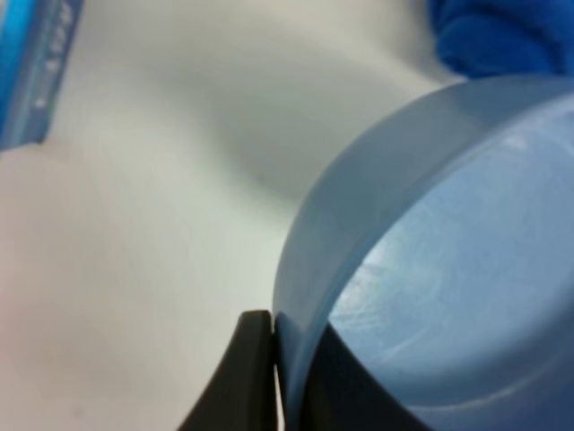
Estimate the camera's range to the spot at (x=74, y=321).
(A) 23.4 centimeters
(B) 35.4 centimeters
(A) 23.4 centimeters
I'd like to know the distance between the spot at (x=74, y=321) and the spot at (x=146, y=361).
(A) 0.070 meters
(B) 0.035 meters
(B) 0.035 meters
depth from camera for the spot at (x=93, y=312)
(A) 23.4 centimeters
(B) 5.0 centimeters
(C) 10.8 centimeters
(A) 23.4 centimeters
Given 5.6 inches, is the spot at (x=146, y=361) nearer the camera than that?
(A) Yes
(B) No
(B) No
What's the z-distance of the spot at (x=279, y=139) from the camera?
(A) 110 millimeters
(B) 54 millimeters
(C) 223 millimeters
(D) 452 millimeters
(C) 223 millimeters
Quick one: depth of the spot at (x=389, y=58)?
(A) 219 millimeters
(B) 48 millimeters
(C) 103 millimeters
(A) 219 millimeters
